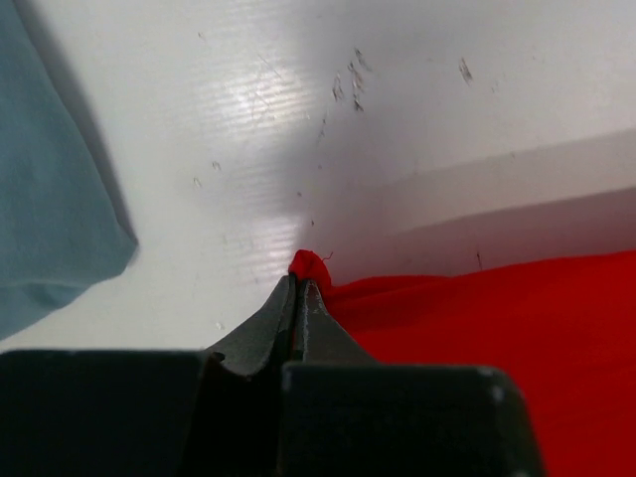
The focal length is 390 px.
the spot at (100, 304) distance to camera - 8.4 inches
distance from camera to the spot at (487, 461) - 1.1 inches
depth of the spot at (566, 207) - 7.2 inches
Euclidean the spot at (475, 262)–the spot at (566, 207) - 1.9 inches
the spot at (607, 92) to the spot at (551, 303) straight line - 3.8 inches
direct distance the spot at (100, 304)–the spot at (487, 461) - 8.9 inches
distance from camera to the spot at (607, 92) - 6.5 inches
